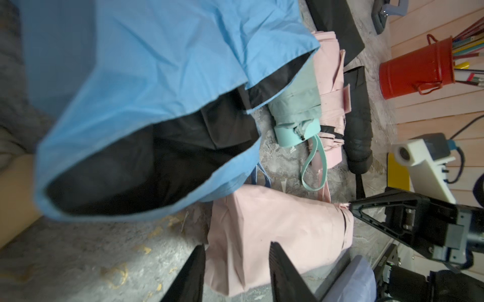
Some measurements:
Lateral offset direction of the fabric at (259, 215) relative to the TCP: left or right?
To bring the tool in line with the fabric at (259, 215), nudge it right.
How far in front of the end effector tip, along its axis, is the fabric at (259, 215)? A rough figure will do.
Along the tool axis, the fabric at (259, 215) sits beyond the tool tip by 3 cm.
